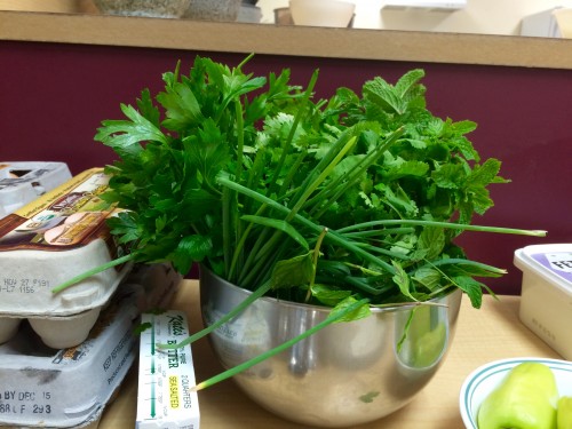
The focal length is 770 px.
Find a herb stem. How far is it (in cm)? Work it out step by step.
Position in the image: (443, 225)
Edges: (338, 230), (546, 232)
Apparent span = √((546 - 338)² + (232 - 230)²) = 208 px
Actual span ≈ 17.0 cm
Depth = focal length · actual span / apparent span = 770 · 17.0 / 208 = 62.9 cm
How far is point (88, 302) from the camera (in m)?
0.69
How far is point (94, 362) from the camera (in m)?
0.71
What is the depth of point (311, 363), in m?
0.66
